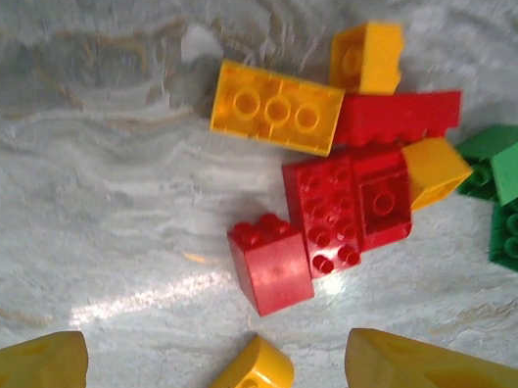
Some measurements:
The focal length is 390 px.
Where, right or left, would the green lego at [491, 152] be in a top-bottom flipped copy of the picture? Right
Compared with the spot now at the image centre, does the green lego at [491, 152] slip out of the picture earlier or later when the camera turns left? Earlier
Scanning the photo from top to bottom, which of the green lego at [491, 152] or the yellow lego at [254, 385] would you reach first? The green lego
